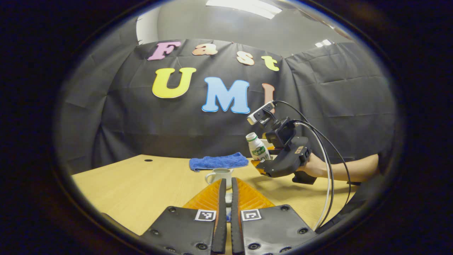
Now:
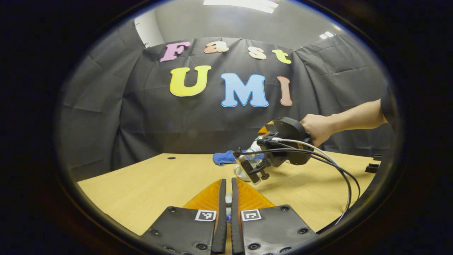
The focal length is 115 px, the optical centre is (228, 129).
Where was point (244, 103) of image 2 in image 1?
[225, 109]
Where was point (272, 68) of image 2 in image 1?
[258, 75]
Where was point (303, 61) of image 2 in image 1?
[291, 69]
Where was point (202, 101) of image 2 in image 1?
[183, 104]
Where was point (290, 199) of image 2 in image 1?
hidden
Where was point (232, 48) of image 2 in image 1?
[221, 52]
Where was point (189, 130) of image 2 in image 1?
[167, 133]
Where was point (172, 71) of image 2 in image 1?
[157, 71]
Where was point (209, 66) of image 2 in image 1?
[194, 69]
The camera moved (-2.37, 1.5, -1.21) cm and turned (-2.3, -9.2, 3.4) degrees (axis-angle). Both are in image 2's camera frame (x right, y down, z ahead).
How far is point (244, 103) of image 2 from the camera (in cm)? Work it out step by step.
Same point in image 1: (225, 109)
Lens distortion: too large to triangulate
Depth ≈ 81.8 cm
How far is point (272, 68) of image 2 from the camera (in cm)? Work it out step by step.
Same point in image 1: (258, 75)
Lens distortion: too large to triangulate
Depth ≈ 86.4 cm
